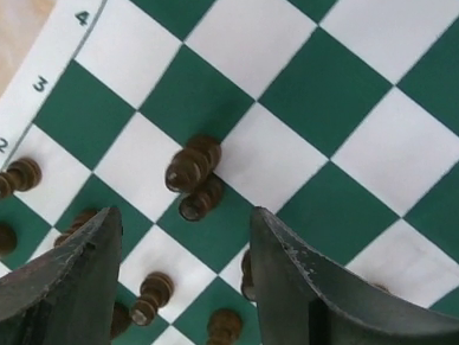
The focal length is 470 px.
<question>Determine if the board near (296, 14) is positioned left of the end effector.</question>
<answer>no</answer>
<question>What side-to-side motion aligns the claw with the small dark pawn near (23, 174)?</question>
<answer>That's 0.08 meters left.</answer>
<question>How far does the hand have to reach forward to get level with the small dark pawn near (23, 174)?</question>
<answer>0.05 meters more.</answer>
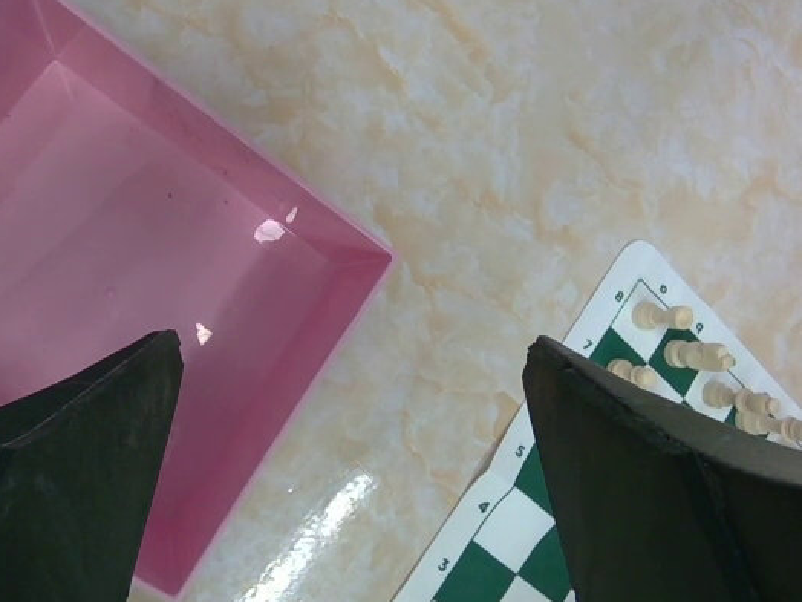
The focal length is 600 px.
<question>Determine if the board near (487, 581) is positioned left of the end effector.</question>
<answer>no</answer>
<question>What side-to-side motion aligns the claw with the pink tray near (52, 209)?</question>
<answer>That's 0.13 meters left.</answer>
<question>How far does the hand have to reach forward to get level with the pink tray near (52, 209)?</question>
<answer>0.11 meters more.</answer>
